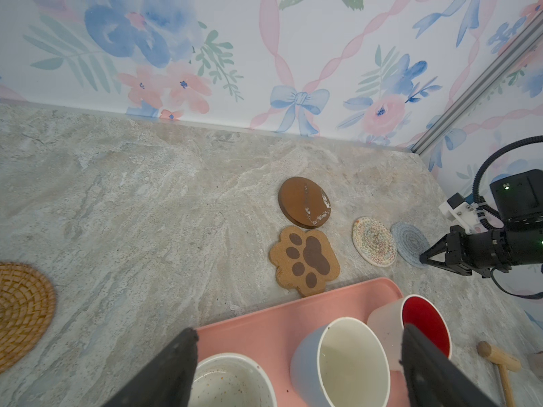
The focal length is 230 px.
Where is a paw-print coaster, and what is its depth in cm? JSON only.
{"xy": [304, 259], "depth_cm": 37.2}
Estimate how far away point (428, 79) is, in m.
0.59
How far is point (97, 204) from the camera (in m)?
0.30
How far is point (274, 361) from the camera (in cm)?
28.3
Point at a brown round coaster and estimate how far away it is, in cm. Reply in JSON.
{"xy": [304, 202], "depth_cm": 43.1}
